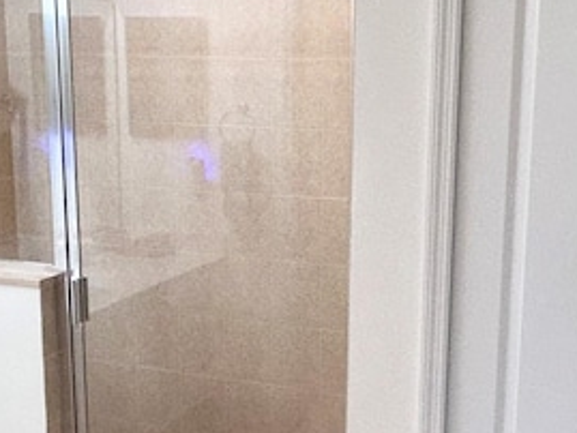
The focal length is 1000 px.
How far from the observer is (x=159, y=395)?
3.37 m

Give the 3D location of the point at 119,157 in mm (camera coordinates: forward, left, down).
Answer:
(3265, 547, -188)

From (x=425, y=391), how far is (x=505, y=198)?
0.43 meters

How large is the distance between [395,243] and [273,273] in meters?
1.39

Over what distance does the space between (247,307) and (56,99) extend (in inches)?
41.9

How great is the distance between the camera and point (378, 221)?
2046mm

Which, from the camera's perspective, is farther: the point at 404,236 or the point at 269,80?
the point at 269,80

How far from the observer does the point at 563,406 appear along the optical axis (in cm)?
197

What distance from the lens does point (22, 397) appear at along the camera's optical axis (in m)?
2.65

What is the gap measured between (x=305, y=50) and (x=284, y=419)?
1.26m

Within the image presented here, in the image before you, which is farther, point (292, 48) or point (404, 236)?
point (292, 48)

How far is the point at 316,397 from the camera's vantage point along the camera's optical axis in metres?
3.40

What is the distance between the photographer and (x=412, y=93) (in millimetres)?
1974

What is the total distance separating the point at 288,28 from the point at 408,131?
4.04 feet

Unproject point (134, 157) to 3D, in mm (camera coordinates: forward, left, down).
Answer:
(3338, 510, -192)

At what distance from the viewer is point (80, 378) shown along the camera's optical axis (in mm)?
2756

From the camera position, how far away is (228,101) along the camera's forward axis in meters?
3.38

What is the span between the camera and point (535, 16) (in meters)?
1.89

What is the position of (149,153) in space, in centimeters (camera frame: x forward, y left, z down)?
(337, 47, -21)

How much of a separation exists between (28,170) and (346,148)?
1001 millimetres

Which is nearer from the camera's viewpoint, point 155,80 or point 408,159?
point 408,159
